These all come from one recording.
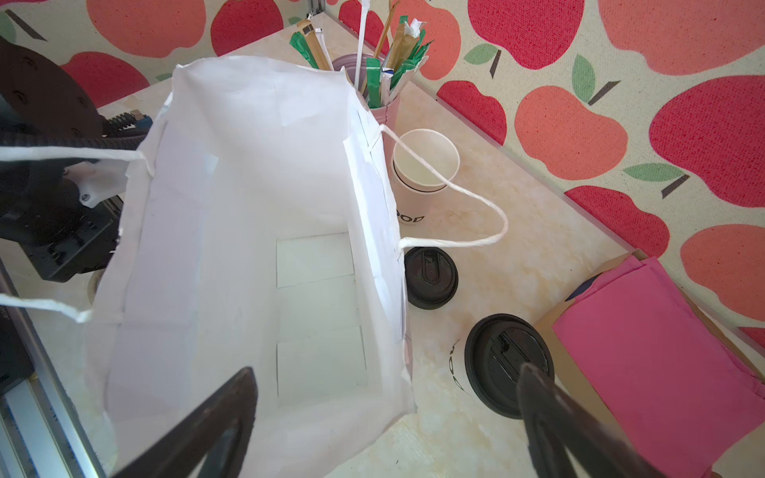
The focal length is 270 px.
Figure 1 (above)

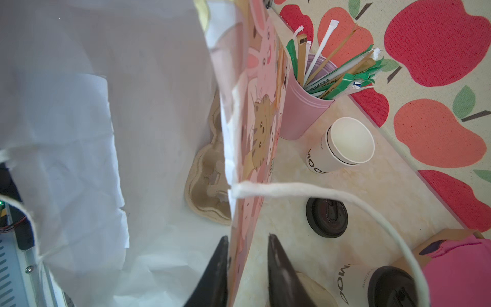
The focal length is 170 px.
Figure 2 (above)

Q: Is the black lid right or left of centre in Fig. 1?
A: Right
